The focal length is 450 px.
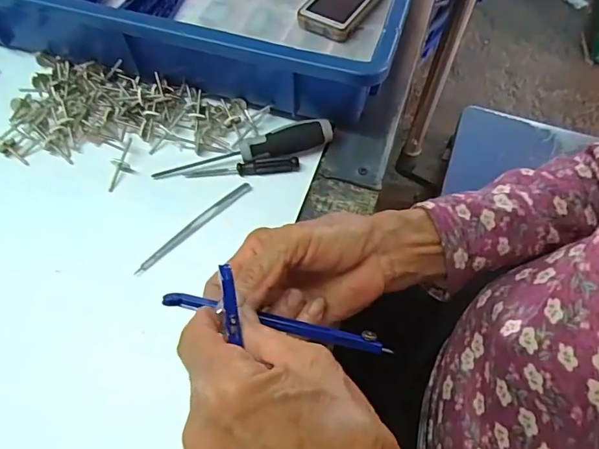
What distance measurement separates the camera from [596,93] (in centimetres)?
145.8

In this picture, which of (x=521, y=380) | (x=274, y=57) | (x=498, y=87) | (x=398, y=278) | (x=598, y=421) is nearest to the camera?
(x=598, y=421)

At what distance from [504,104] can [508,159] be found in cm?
40.9

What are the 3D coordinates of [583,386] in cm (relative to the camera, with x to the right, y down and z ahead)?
(13.1, 7.5, 21.0)

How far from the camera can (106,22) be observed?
36.4cm

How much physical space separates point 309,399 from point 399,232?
0.14 metres

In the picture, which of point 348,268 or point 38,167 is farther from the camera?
point 38,167

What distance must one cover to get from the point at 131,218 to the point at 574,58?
168.8cm

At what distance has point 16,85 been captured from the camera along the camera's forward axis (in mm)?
417

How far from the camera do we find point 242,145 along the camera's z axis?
0.37 metres

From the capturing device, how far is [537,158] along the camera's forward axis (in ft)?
3.51

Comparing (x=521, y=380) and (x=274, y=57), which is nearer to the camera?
(x=521, y=380)

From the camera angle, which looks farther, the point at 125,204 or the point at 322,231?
the point at 125,204

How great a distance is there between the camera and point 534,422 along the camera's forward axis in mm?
235

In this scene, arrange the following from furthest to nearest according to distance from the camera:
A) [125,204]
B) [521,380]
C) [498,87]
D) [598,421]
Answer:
[498,87] > [125,204] > [521,380] > [598,421]

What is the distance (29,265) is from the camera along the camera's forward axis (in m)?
0.35

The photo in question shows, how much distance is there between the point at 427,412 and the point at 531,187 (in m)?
0.18

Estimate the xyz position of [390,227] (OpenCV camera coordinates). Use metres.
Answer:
(0.054, 0.002, 0.271)

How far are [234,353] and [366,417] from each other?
0.05 metres

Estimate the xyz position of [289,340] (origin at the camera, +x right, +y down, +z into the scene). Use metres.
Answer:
(-0.004, 0.050, 0.196)

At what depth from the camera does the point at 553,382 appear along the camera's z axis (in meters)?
0.22

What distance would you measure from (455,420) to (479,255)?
4.02 inches

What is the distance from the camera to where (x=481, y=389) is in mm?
271
